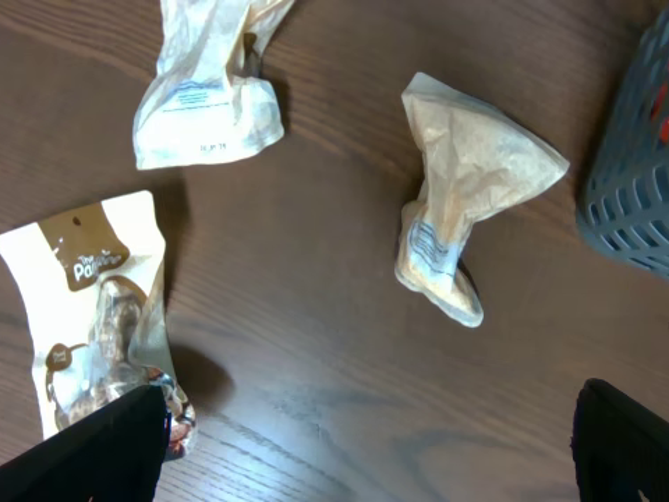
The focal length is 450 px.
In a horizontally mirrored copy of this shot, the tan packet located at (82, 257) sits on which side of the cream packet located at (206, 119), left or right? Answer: right
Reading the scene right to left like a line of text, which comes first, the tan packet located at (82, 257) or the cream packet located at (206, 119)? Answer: the cream packet
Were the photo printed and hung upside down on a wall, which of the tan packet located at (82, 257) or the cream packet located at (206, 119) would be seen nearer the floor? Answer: the cream packet
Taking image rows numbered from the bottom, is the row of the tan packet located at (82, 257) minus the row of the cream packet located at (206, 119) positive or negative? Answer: negative
